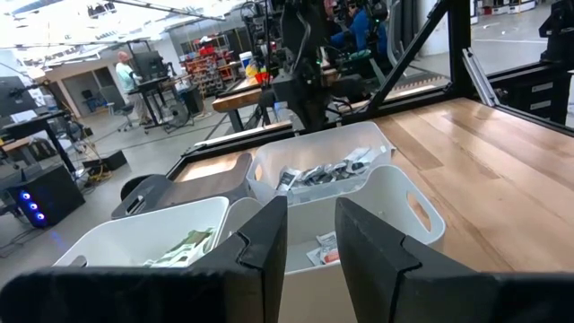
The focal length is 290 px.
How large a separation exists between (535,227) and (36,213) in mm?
3592

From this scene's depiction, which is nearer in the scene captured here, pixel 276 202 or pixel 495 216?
pixel 276 202

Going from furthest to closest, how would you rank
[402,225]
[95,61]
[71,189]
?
[95,61] → [71,189] → [402,225]

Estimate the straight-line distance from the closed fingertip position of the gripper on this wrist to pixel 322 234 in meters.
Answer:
0.27

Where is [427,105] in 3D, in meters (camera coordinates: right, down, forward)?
(0.361, -0.155, 0.756)

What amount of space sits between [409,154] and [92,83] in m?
5.13

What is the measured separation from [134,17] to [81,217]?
2952mm

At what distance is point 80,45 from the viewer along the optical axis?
399.7 cm

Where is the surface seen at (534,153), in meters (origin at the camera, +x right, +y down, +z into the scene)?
(0.362, -0.016, 0.423)

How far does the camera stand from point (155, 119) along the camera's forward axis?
4.33 m

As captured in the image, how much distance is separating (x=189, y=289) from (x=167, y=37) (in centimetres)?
502.2

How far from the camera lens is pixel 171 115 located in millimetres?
4518

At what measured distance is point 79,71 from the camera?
4153 millimetres

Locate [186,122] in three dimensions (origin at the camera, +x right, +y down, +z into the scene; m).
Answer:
(-1.583, -0.649, 4.478)

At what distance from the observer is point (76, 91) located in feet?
14.10

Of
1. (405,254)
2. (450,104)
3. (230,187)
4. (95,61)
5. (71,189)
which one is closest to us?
(405,254)

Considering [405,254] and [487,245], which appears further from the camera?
[487,245]

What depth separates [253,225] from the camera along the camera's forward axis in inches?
3.12

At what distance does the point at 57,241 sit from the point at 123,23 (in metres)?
3.16

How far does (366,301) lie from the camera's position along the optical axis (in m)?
0.08

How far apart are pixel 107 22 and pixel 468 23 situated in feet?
15.58

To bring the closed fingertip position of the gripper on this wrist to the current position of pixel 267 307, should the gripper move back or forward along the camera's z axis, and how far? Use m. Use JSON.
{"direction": "back", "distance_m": 0.046}

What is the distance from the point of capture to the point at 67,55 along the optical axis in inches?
157.17

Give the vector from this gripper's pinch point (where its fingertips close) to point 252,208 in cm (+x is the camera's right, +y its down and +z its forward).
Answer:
(-5.4, 3.4, 23.8)

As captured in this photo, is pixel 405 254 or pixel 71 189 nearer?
pixel 405 254

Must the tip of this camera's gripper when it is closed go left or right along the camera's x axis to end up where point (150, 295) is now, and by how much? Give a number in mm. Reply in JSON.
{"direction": "left", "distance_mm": 27}

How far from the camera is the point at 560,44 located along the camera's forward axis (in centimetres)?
69.1
